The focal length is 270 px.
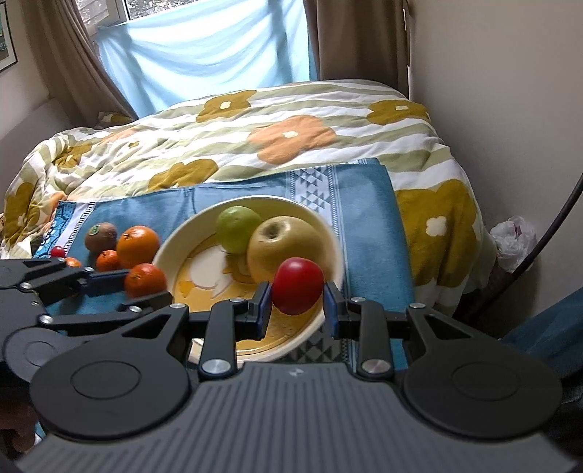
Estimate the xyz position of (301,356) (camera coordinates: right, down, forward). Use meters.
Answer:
(0.006, 0.116, 0.219)

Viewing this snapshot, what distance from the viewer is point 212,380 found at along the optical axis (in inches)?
2.13

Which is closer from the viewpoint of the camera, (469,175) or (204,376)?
(204,376)

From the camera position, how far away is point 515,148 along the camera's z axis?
0.559 m

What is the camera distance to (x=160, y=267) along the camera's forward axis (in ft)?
0.902

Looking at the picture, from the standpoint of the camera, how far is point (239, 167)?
0.781 meters

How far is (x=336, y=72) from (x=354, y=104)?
18.25 inches

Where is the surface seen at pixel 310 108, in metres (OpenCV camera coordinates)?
(0.062, -0.450, 0.983)

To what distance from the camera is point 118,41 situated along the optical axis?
1143 mm

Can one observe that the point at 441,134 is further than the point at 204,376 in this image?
Yes

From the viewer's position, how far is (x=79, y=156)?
1.029 m

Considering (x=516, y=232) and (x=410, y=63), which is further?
(x=410, y=63)

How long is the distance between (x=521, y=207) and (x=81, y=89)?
2365 mm

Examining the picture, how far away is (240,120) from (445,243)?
86.0cm

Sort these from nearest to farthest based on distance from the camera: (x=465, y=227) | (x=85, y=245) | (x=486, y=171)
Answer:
(x=85, y=245), (x=465, y=227), (x=486, y=171)

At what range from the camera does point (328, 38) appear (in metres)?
1.137

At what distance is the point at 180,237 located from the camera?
304 millimetres

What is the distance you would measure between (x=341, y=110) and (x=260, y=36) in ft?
2.663

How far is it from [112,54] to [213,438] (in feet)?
6.595

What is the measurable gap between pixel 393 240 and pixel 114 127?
1.663m

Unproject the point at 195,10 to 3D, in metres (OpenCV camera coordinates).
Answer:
(-0.565, -1.225, 1.111)

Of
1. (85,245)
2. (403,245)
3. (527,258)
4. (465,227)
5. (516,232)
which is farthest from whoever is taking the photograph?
(516,232)

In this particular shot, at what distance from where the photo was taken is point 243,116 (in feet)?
3.380
